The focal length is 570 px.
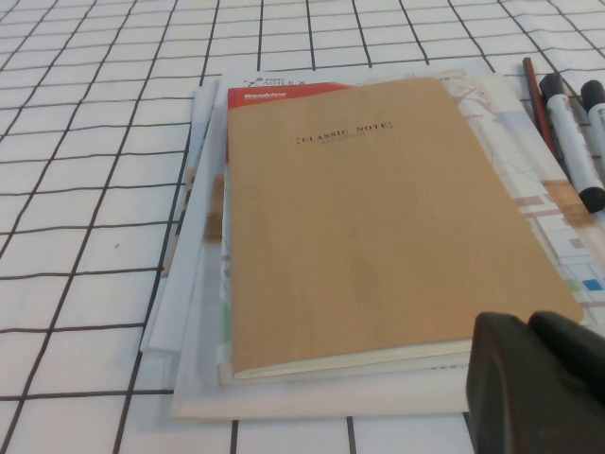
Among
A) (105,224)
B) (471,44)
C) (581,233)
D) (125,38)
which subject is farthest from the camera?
(125,38)

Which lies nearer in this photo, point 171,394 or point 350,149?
point 171,394

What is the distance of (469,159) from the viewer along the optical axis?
31.2 cm

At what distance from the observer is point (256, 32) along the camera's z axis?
55.3 centimetres

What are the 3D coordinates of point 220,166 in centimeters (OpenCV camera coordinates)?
(-4.7, -4.3, 35.8)

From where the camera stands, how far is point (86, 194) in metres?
0.373

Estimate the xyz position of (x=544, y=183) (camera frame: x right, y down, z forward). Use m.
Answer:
(0.145, -0.030, 0.337)

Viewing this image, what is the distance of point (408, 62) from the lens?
1.597 feet

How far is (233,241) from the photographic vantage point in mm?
283

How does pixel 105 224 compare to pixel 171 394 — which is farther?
pixel 105 224

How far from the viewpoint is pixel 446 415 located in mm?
236

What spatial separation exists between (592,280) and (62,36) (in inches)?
20.90

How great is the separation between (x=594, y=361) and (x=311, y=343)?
0.149 m

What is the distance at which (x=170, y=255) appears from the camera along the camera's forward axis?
0.306 m

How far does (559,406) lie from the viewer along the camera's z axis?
0.258 ft

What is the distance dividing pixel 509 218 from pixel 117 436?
202 millimetres

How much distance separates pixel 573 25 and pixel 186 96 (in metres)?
0.353
